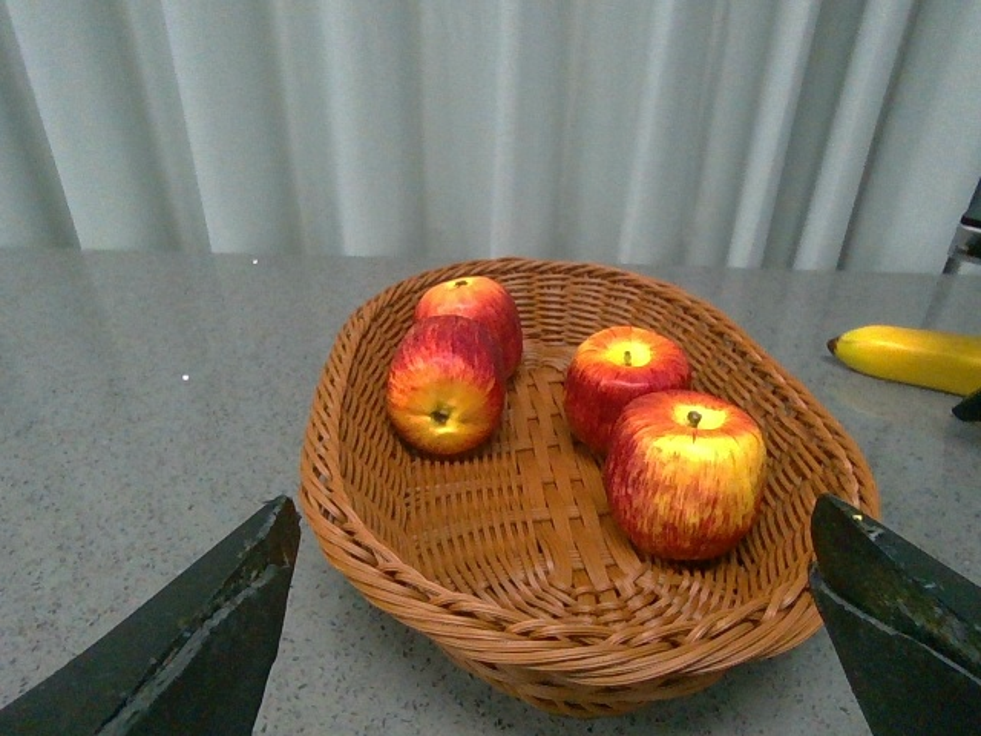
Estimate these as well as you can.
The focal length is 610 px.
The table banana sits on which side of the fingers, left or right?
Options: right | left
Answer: right
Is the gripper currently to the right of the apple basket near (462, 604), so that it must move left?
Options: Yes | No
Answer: Yes
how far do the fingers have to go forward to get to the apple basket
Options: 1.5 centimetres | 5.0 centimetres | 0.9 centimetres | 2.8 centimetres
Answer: 5.0 centimetres
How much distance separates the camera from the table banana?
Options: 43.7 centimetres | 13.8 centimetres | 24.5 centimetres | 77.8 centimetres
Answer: 43.7 centimetres
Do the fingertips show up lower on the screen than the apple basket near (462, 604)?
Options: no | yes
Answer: no
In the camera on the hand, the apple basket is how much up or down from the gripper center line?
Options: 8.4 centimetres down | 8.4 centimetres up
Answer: 8.4 centimetres down
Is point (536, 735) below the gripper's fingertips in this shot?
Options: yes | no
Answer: yes
